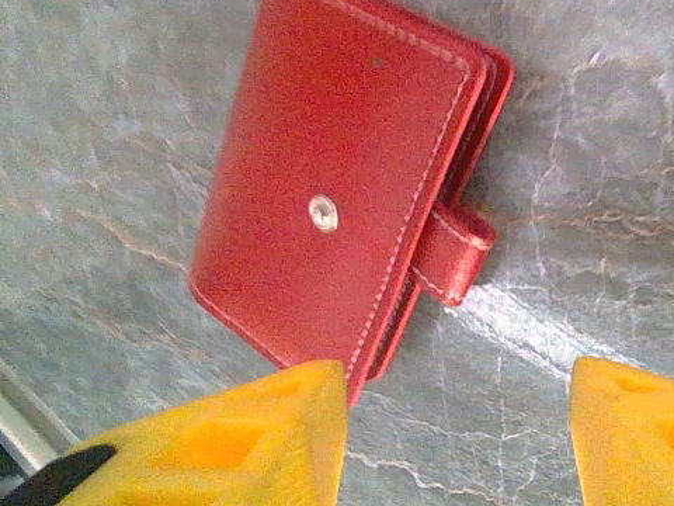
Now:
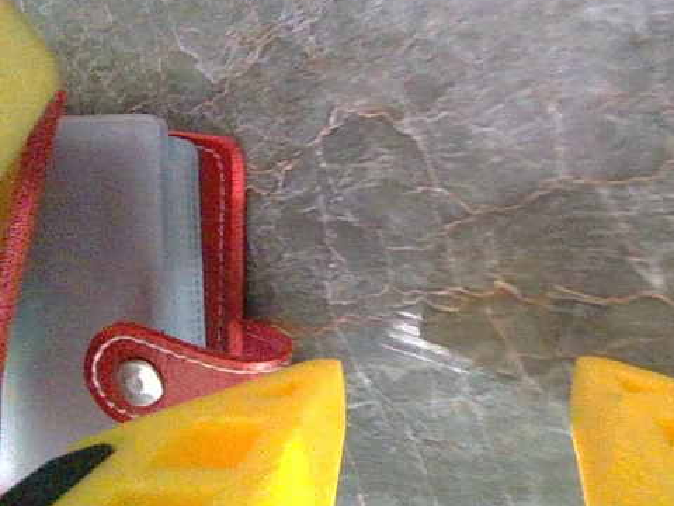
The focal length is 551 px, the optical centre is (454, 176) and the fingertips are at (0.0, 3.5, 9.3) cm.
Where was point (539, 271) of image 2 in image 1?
out of view
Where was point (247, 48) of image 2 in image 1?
out of view
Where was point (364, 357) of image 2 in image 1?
[548, 251]
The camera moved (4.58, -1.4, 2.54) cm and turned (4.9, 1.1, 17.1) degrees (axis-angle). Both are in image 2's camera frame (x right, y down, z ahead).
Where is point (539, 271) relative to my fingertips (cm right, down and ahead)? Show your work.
Match in image 1: out of view, so can't triangulate
Estimated depth ≈ 9.4 cm
Right of the camera = (x − centre x) × depth ÷ focal length = (539 − 454) × 9.4 ÷ 551 = 1.5 cm
Down from the camera = (y − centre y) × depth ÷ focal length = (271 − 176) × 9.4 ÷ 551 = 1.6 cm
Offset = (right, down, depth) − fingertips = (1.5, 1.6, 9.4) − (0.0, 3.5, 9.3) = (1.5, -1.9, 0.1) cm
Is that point where the fingertips would close? maybe
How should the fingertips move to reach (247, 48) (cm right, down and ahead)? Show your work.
Match in image 1: out of view, so can't triangulate
Estimated depth ≈ 11.0 cm
Right of the camera = (x − centre x) × depth ÷ focal length = (247 − 454) × 11.0 ÷ 551 = -4.1 cm
Down from the camera = (y − centre y) × depth ÷ focal length = (48 − 176) × 11.0 ÷ 551 = -2.6 cm
Offset = (right, down, depth) − fingertips = (-4.1, -2.6, 11.0) − (0.0, 3.5, 9.3) = (-4.1, -6.1, 1.7) cm
Is that point where the fingertips would close? no
